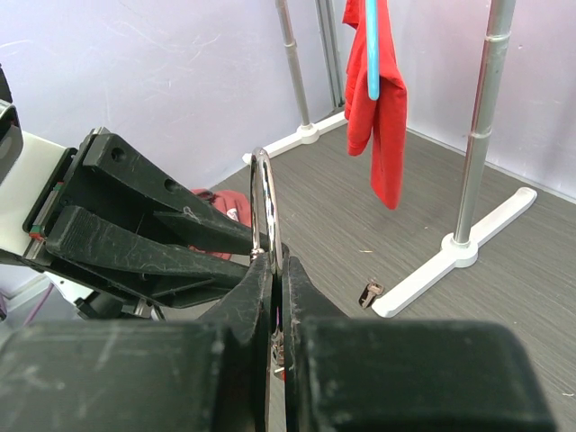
Between the point at (476, 154) and the point at (518, 301), the one that lies farther from the camera is the point at (518, 301).
The distance between the lens and the point at (558, 351) is 47.4 cm.
Along the camera's viewing axis, the point at (438, 141) is 81.6 cm out.
Comparing how far the point at (407, 314) and the point at (66, 261) are from the camera, the farther is the point at (407, 314).
